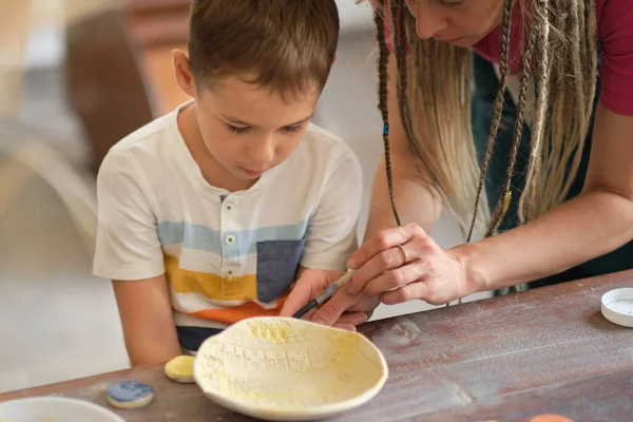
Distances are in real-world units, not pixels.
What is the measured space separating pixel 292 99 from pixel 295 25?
98 millimetres

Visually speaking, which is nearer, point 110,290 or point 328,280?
point 328,280

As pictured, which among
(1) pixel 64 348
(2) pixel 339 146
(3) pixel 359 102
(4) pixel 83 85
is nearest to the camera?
(2) pixel 339 146

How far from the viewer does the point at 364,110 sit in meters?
3.63

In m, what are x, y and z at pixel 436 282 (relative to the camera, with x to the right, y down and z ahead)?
(0.16, 0.10, 1.12)

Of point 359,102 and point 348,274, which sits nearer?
point 348,274

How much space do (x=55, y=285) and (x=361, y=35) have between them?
89.4 inches

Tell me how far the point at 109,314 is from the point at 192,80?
1.35 m

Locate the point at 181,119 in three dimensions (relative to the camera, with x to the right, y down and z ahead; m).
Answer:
(-0.21, -0.14, 1.28)

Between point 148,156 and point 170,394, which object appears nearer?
point 170,394

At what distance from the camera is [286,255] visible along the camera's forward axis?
130cm

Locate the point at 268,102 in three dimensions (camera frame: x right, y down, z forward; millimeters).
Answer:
(-64, -144, 1092)

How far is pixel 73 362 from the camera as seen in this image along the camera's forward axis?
2.18 m

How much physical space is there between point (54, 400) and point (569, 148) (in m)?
0.89

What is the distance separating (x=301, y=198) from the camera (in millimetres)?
1293

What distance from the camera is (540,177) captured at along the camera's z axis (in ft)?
4.63

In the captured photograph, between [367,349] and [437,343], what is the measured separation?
0.12m

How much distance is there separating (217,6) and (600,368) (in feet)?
2.19

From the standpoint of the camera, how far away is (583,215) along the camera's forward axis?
1268 millimetres

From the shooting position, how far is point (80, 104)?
308 cm

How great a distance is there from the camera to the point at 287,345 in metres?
0.98

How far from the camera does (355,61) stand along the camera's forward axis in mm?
4113

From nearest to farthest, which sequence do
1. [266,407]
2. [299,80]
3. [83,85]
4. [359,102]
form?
1. [266,407]
2. [299,80]
3. [83,85]
4. [359,102]
